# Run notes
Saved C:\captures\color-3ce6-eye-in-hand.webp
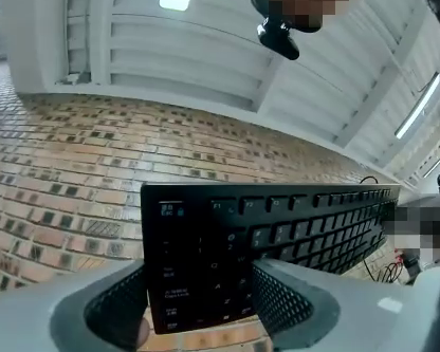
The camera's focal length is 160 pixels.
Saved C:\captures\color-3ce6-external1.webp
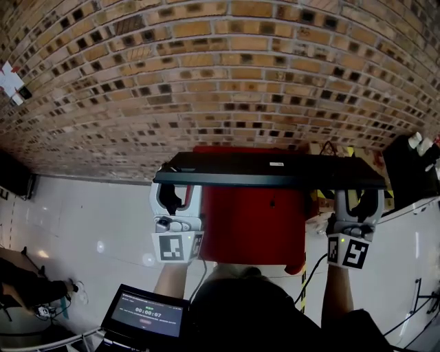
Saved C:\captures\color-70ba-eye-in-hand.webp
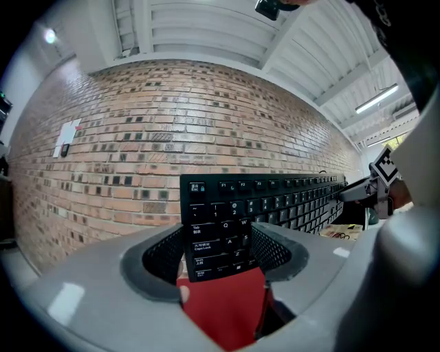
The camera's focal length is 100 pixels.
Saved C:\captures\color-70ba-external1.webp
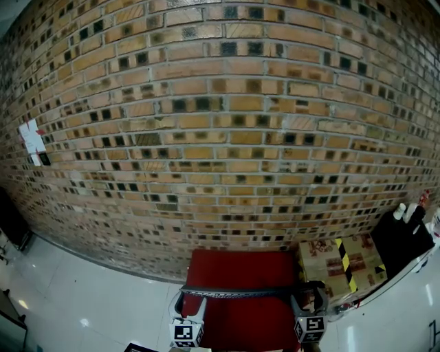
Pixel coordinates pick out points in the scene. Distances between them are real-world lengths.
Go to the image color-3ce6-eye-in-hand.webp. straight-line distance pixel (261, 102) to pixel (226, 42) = 0.6 metres
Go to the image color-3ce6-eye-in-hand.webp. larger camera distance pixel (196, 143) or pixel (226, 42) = pixel (226, 42)
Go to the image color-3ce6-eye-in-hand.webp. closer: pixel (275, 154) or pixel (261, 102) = pixel (275, 154)
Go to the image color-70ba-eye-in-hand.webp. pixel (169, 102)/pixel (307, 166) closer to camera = pixel (169, 102)
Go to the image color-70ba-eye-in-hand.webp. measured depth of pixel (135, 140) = 0.5 metres
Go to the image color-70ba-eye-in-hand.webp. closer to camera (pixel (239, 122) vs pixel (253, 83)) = pixel (239, 122)
